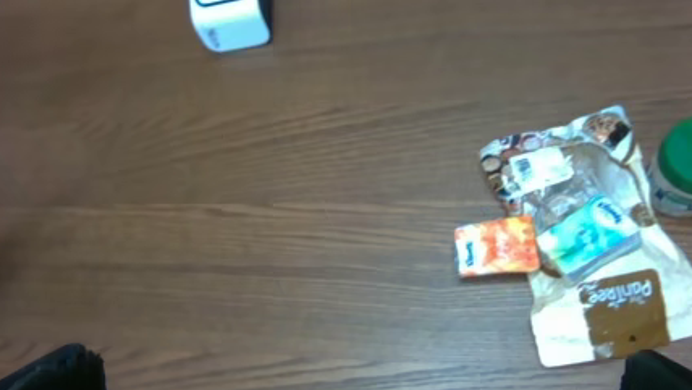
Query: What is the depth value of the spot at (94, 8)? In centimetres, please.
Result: 80.6
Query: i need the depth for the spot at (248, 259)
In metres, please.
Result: 0.582
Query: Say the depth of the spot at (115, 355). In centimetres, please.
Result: 58.2
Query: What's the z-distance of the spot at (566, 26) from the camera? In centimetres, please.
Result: 58.7
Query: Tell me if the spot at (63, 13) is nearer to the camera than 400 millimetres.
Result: no
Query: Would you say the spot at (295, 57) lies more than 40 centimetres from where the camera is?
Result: yes
